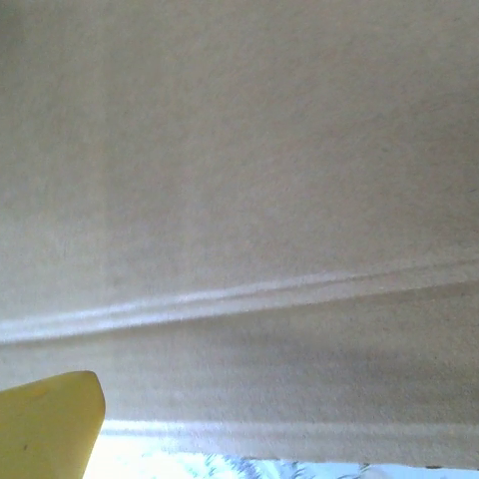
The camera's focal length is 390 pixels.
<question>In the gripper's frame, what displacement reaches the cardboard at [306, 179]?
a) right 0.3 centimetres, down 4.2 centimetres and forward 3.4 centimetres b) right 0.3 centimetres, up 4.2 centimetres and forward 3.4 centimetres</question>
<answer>b</answer>
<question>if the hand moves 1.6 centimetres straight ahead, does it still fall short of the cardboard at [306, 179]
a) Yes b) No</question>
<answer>a</answer>
